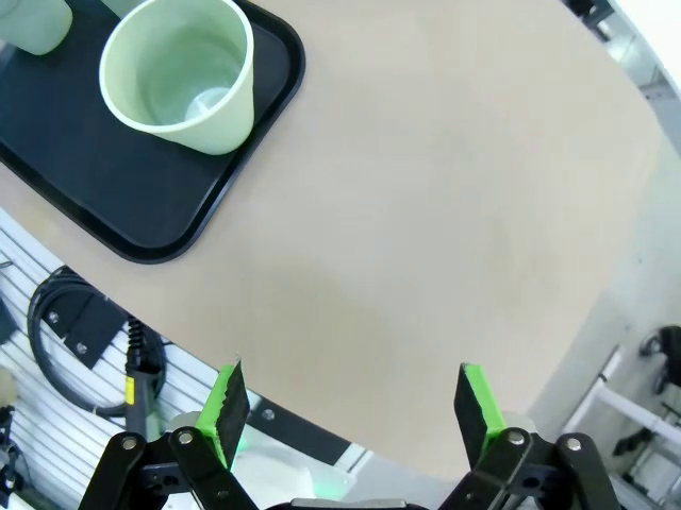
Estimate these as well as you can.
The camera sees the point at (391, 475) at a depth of 130.7 centimetres.
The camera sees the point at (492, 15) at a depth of 34.9 centimetres.
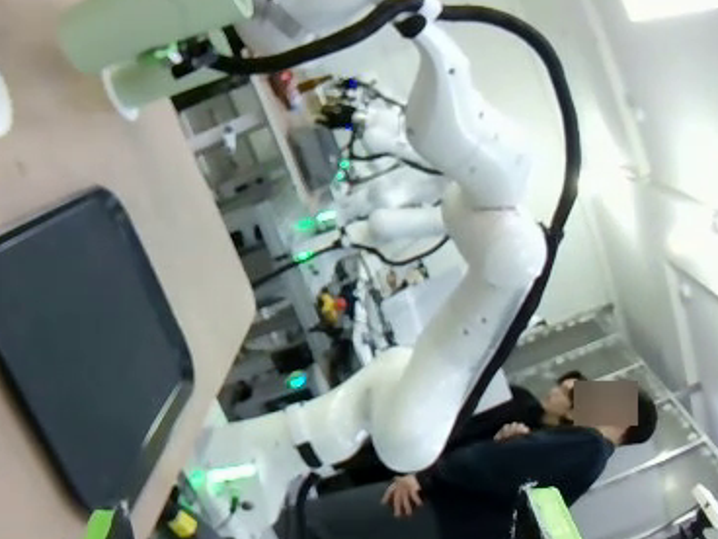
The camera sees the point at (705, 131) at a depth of 351.5 centimetres.
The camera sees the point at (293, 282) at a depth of 271.7 centimetres.
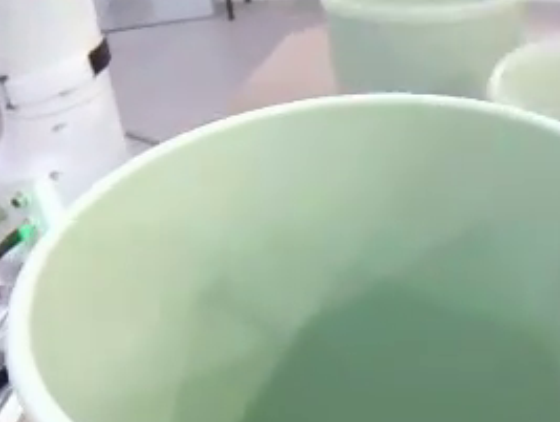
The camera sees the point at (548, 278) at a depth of 10.6 centimetres.
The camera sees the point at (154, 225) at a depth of 10.6 centimetres.
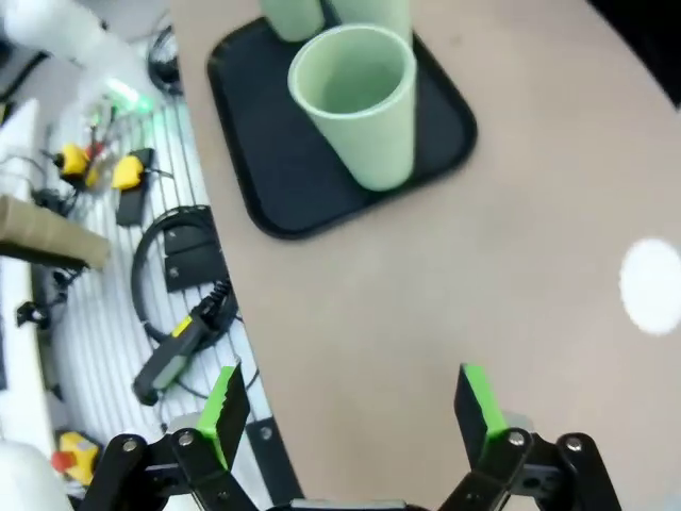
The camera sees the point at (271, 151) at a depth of 42.7 centimetres.
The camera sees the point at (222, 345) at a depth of 56.4 centimetres.
